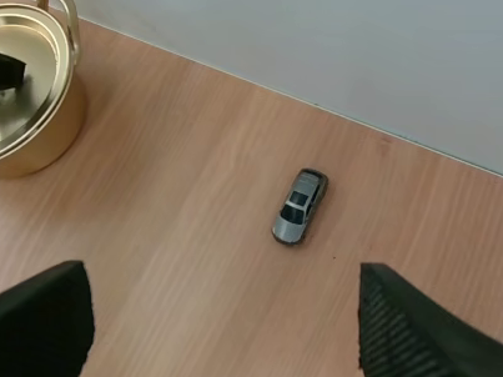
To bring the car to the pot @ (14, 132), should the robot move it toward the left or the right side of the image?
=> Left
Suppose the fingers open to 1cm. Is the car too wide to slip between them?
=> Yep
